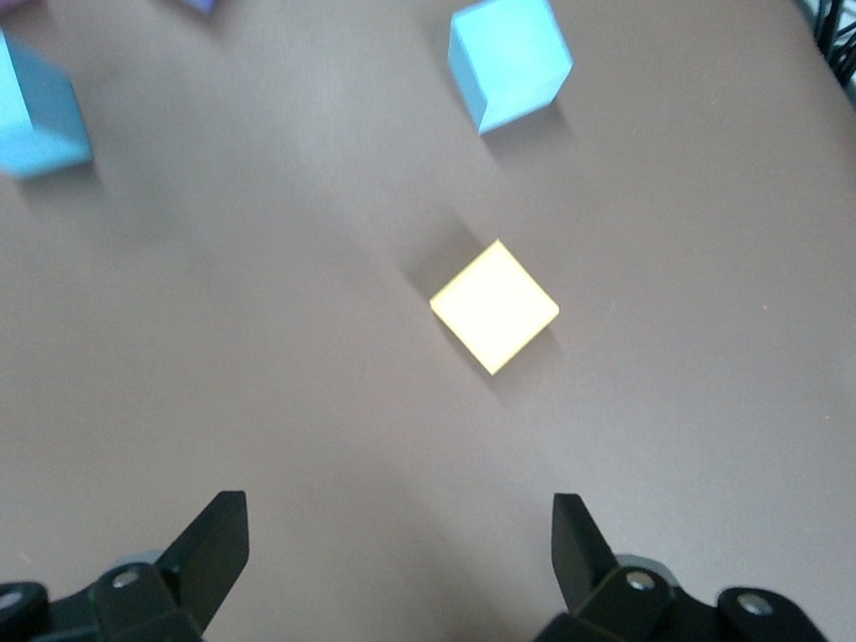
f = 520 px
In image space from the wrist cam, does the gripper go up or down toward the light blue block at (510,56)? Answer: It has to go up to point at the light blue block at (510,56).
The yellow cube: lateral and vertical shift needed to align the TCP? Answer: 5.1 centimetres right and 6.0 centimetres up to line up with the yellow cube.
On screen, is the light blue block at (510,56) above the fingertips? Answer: Yes.
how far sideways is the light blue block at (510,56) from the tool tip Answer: For the light blue block at (510,56): 6.0 centimetres right.
